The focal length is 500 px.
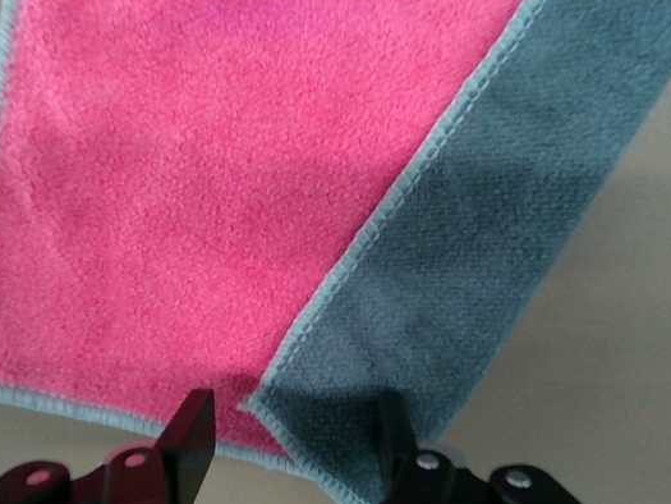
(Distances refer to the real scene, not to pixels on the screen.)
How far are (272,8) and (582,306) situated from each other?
137 millimetres

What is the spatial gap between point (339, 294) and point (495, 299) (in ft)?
0.165

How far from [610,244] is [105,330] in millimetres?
168

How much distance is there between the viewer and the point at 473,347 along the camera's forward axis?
0.537 ft

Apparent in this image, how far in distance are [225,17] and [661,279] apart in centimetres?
16.2

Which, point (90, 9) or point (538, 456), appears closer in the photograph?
point (90, 9)

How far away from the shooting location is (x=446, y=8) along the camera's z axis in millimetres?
139

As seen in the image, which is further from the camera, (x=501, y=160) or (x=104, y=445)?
(x=104, y=445)

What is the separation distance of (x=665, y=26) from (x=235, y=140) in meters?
0.127

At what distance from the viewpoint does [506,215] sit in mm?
153

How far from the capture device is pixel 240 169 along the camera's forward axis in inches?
5.88

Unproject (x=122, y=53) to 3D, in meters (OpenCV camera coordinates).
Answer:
(-0.062, -0.057, 0.140)

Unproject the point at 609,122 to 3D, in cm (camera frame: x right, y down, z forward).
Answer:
(8.1, -3.8, 14.4)

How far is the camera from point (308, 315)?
0.158 meters

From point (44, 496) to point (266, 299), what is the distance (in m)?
0.078

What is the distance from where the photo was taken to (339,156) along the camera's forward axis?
5.89 inches

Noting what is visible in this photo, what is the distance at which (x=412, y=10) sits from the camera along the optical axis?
0.457 ft

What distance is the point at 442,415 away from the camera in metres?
0.169

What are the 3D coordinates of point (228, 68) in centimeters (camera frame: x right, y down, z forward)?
(-3.1, -5.3, 14.2)

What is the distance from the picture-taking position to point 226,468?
17.7 centimetres

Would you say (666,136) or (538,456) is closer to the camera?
(666,136)
